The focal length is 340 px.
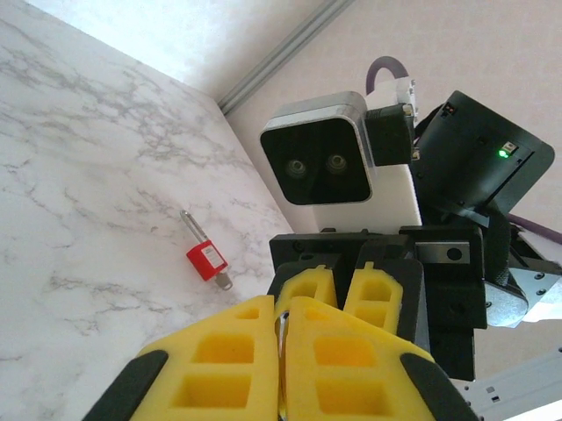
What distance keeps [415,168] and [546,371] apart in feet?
1.049

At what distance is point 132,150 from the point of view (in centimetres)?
49.0

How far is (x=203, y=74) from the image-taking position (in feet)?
2.666

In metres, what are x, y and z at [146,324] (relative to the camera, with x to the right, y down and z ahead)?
(-0.133, 0.114, 0.339)

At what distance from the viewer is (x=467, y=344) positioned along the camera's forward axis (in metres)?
0.147

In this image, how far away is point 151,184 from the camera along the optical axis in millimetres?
480

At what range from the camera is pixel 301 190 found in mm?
155

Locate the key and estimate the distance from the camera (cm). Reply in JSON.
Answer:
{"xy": [207, 257], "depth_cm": 44.8}

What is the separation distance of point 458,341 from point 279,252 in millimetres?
90

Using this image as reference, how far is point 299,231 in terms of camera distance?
0.839 meters

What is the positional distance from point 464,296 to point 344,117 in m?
0.092

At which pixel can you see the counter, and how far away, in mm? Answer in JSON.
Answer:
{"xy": [88, 132], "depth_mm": 438}

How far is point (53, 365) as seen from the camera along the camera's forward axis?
0.833 ft

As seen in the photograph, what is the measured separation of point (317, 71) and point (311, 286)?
80.2 centimetres

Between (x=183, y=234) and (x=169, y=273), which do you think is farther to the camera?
(x=183, y=234)

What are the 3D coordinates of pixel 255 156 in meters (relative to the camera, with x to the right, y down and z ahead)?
(-0.063, -0.138, 0.906)

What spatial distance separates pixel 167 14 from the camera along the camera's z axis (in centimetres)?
62.9

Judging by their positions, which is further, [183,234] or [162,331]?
[183,234]

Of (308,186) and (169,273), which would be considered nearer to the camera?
(308,186)
